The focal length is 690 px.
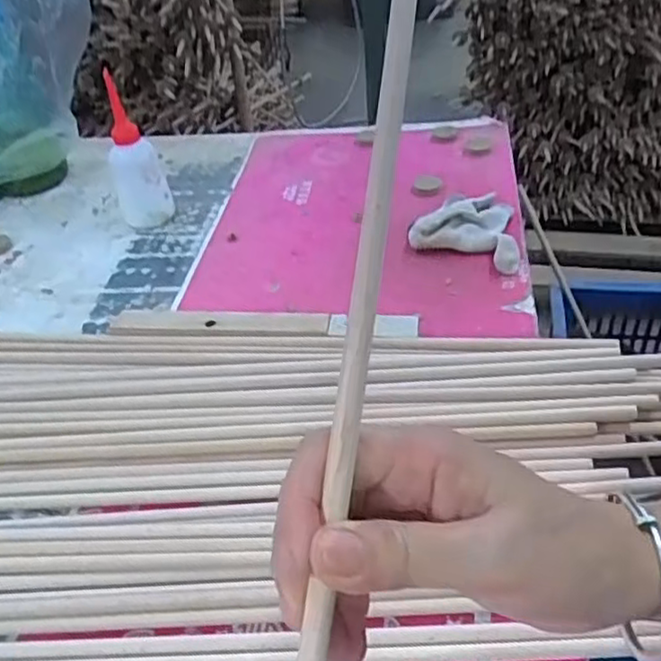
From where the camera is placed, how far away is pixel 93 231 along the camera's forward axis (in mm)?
830

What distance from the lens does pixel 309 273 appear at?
718 mm

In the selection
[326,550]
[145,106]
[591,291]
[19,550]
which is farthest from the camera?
[145,106]

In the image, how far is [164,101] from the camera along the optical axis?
142.9cm

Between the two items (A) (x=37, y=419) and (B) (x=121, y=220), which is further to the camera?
(B) (x=121, y=220)

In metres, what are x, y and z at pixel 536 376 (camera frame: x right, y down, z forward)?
(0.158, 0.036, 0.529)

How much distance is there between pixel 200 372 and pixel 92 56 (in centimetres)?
103.8

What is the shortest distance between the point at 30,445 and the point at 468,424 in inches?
13.53

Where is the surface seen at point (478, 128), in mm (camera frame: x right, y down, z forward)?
(195, -266, 909)

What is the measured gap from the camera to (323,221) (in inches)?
31.06

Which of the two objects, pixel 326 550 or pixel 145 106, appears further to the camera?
pixel 145 106

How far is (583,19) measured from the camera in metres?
1.436

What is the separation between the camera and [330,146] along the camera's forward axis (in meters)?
0.938

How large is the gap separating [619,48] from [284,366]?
1.254m

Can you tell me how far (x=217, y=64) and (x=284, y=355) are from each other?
1033 mm

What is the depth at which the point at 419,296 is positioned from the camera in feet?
2.175

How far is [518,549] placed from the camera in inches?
9.06

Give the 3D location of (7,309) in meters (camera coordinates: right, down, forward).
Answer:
(-0.337, -0.022, 0.719)

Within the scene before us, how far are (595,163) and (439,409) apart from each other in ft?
4.323

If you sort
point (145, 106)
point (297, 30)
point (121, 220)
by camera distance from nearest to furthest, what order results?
point (121, 220) → point (145, 106) → point (297, 30)

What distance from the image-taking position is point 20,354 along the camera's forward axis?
64.6cm

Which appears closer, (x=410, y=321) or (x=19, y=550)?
(x=19, y=550)

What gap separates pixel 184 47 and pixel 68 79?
53.1 cm
